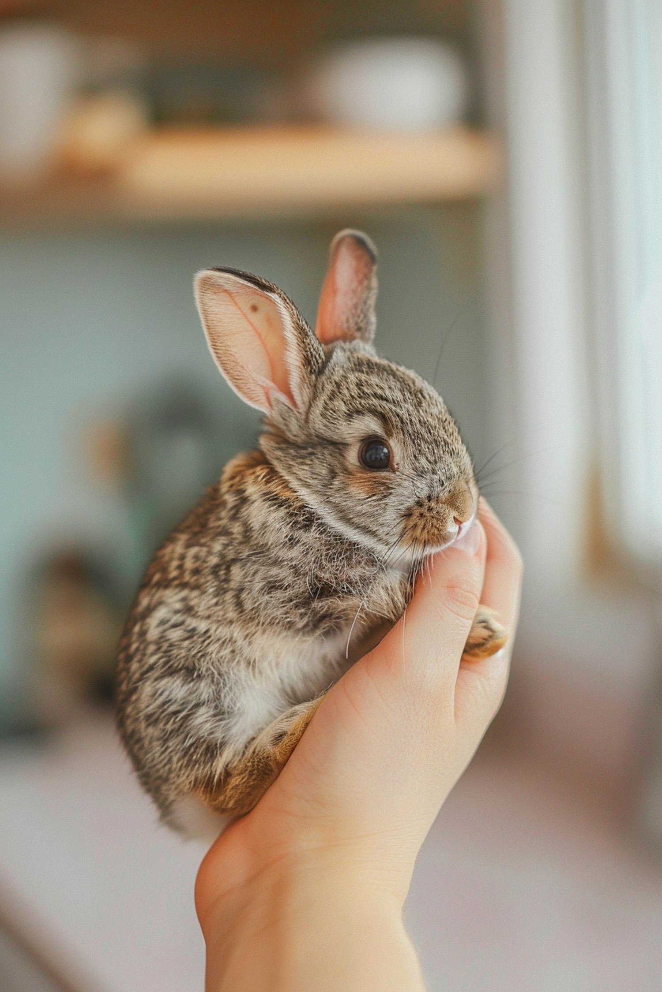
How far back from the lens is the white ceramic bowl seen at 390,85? Close to 132.0 centimetres.
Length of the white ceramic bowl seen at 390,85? Around 15.0 centimetres long.
